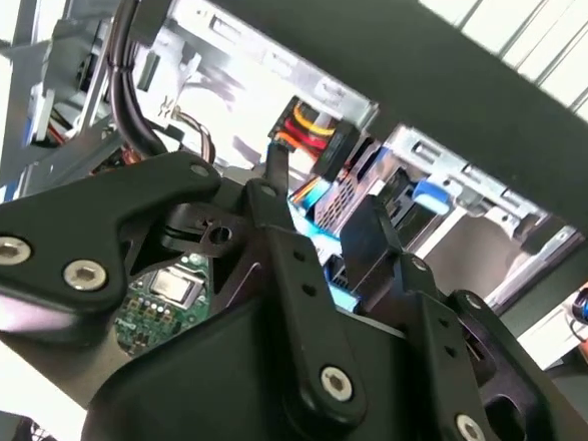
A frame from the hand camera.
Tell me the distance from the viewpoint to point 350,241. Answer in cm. Roughly 15.3 cm.
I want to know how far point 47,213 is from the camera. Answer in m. The depth is 0.074 m.
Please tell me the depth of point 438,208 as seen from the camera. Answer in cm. Around 18.3 cm.
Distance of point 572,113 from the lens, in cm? The camera is 14.8 cm from point 572,113.
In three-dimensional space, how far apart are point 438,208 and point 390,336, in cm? Approximately 10.5 cm.
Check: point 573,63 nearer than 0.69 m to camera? Yes
